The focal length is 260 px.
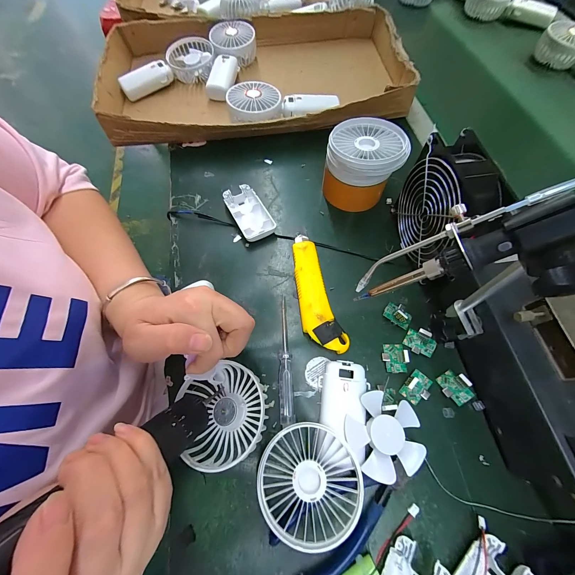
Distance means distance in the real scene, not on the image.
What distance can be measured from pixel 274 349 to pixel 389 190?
0.28m

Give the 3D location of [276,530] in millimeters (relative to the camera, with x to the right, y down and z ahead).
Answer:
(-9, 198, 211)

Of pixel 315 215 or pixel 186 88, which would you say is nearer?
pixel 315 215

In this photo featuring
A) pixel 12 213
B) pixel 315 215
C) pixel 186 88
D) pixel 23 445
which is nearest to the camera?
pixel 23 445

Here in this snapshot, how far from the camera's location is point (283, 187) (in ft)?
1.30

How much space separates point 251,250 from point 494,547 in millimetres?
363

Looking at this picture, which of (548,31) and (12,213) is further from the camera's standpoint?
(548,31)

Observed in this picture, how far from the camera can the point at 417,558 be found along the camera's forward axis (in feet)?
0.70

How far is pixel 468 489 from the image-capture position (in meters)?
0.23

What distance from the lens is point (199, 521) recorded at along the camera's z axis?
0.23m

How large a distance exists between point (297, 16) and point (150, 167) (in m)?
1.24

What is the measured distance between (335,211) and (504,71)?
0.63m

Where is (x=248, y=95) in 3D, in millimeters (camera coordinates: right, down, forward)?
(-61, -304, 407)

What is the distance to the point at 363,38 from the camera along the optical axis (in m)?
0.55

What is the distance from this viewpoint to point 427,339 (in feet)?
0.91

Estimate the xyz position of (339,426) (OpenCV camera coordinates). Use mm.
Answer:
(49, 128, 239)

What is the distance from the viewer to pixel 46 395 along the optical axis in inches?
7.39

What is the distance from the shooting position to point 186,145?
0.44m

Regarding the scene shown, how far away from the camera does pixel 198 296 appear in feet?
0.69

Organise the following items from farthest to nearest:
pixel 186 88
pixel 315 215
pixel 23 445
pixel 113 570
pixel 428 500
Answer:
pixel 186 88, pixel 315 215, pixel 428 500, pixel 23 445, pixel 113 570

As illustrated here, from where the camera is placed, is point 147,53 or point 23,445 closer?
point 23,445

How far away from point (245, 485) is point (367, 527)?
0.11 meters

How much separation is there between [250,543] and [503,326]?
28.8 cm
